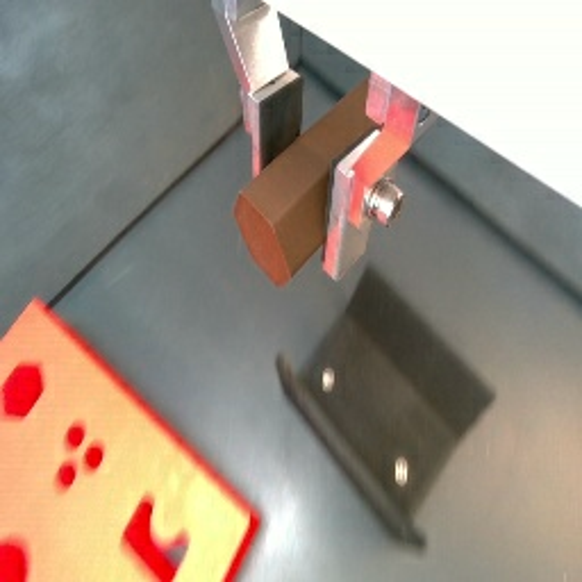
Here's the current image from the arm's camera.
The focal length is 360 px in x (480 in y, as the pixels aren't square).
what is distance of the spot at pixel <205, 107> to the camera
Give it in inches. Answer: The depth of the spot at pixel <205, 107> is 15 in.
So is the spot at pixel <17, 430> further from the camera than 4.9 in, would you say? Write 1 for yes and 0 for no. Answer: 1
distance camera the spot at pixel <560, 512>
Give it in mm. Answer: Seen from the camera, the spot at pixel <560, 512> lies at a depth of 259 mm.
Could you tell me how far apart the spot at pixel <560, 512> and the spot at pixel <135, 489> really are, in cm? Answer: The straight-line distance between the spot at pixel <560, 512> and the spot at pixel <135, 489> is 31 cm.
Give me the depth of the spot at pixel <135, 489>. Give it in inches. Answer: The camera sees the spot at pixel <135, 489> at a depth of 9 in.
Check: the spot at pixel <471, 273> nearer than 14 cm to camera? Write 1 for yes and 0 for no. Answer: 0
